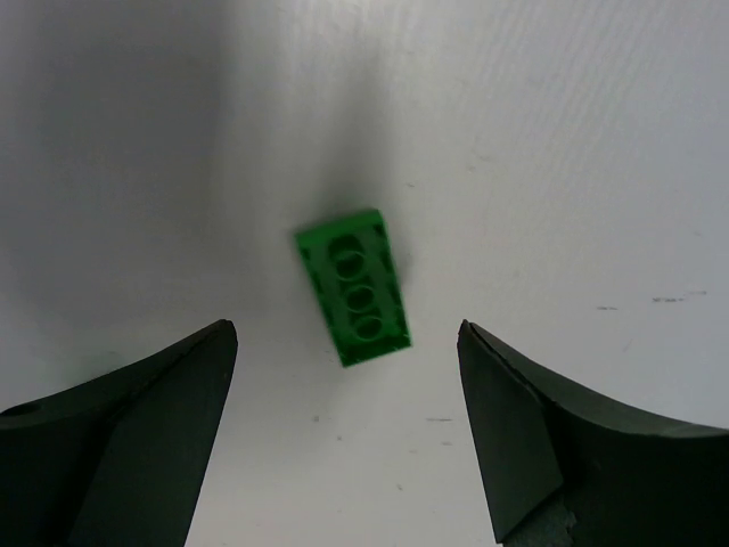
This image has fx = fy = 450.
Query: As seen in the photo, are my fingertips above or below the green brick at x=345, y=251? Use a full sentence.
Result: The fingertips appear below the green brick at x=345, y=251 in the photo.
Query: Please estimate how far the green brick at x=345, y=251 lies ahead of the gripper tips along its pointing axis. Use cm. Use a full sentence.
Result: In the pointing direction, the distance still to close between the jaws and the green brick is 2.9 cm.
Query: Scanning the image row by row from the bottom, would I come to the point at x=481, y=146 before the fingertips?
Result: No.
